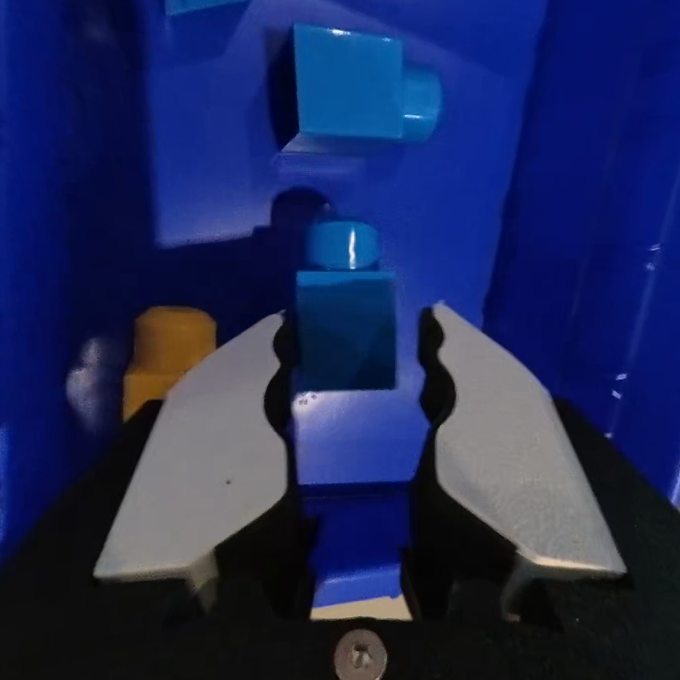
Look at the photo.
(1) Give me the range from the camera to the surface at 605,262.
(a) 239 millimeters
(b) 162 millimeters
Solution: b
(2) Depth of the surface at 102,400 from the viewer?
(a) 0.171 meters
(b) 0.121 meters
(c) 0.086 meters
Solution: a
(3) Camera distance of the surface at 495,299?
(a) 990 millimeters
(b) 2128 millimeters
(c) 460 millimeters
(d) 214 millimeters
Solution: d
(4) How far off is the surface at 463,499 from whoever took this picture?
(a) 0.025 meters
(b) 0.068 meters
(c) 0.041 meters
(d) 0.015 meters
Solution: b
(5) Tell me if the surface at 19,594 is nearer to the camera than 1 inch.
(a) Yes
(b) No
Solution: b
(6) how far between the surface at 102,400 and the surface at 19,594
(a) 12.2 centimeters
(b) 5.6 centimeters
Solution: a
